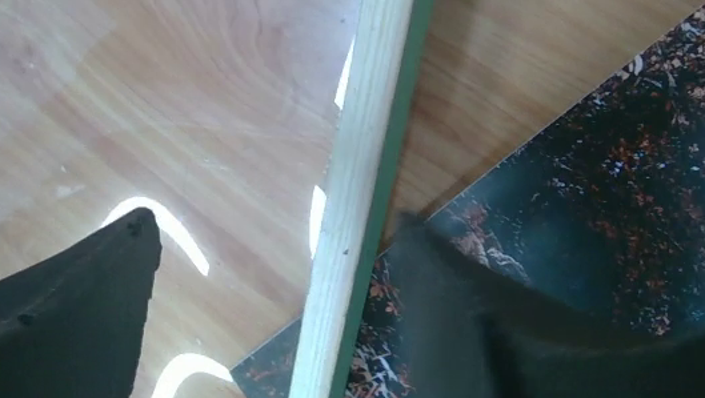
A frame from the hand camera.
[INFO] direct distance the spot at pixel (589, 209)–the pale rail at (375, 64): 7 cm
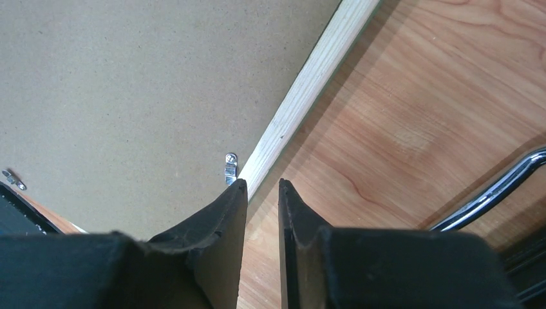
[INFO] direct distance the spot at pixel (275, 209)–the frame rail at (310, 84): 9 cm
